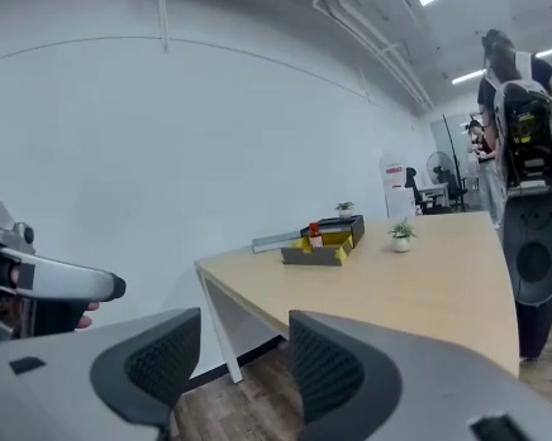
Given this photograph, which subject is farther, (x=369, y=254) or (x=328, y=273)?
(x=369, y=254)

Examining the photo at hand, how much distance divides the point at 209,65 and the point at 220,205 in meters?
0.98

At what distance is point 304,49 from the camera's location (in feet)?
5.54

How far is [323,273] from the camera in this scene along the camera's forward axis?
0.51 metres

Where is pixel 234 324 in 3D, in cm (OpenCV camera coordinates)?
(-22.7, 61.7, 102.9)

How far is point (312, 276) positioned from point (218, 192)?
0.72 metres

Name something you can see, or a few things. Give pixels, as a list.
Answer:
- box (320, 244)

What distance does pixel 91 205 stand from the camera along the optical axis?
62.2 centimetres

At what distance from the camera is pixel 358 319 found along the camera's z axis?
0.29m

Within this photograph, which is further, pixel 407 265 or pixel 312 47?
pixel 312 47

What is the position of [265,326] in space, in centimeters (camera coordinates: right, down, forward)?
(-5.4, 69.6, 116.0)

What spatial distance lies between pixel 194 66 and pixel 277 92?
26.42 inches

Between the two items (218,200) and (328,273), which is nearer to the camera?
(328,273)

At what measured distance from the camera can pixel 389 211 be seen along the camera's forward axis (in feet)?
7.87

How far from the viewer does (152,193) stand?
80.0 cm

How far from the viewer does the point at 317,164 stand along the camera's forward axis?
155.1 cm

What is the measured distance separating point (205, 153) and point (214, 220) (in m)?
0.38

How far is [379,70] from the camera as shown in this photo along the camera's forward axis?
10.407 ft
